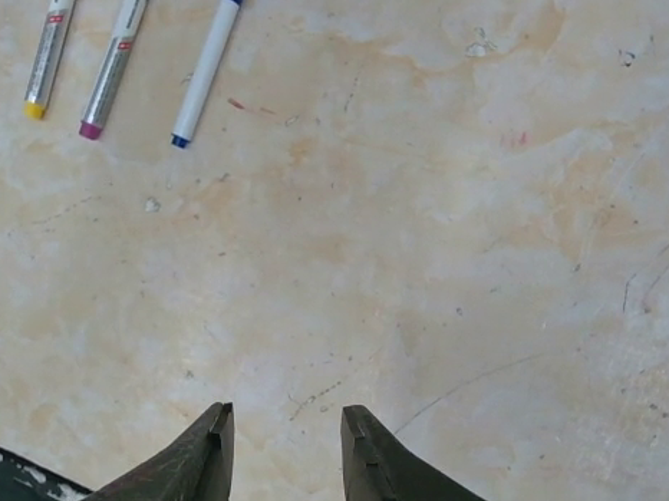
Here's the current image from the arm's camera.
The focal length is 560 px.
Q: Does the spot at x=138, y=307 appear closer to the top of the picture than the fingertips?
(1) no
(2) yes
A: 2
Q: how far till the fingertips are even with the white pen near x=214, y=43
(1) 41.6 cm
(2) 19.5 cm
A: 2
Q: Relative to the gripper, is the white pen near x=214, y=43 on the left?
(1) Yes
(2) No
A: 1
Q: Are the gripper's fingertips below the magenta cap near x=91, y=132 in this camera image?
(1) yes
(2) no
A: 1
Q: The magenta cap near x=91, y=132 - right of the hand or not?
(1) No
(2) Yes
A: 1
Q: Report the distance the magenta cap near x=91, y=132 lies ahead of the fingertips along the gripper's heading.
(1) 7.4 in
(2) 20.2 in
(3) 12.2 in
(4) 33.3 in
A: 1
